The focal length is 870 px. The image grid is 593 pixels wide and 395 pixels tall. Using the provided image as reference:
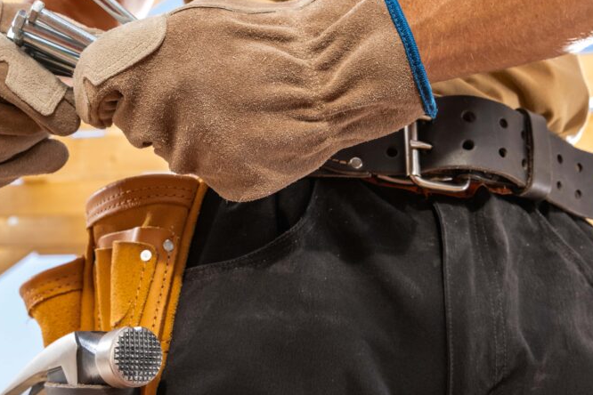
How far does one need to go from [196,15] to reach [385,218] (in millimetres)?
275

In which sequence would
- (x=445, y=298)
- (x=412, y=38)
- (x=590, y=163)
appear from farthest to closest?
(x=590, y=163)
(x=445, y=298)
(x=412, y=38)

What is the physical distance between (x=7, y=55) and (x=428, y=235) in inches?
16.0

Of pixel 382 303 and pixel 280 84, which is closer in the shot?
pixel 280 84

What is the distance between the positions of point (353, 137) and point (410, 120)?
48 mm

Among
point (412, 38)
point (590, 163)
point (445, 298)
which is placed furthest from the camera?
point (590, 163)

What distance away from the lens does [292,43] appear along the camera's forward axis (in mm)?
665

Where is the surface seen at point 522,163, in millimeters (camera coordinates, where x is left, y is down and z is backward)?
(-221, -34, -845)

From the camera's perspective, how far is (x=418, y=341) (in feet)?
2.57

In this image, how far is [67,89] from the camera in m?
0.72

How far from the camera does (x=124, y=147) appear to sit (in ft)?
14.9

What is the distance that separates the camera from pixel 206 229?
852 millimetres

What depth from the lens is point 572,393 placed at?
0.81m

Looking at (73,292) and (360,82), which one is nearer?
(360,82)

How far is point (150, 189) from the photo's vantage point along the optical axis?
2.81 feet

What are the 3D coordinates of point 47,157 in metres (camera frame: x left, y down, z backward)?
(0.25, -0.04, -0.87)

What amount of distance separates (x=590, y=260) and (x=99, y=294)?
1.66 ft

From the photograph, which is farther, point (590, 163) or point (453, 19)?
point (590, 163)

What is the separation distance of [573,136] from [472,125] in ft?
0.87

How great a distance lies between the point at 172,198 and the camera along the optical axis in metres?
0.86

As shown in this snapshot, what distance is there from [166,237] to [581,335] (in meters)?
0.41

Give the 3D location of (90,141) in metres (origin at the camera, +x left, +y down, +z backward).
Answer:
(1.11, -0.30, -4.67)

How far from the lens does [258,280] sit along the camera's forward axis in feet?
2.61
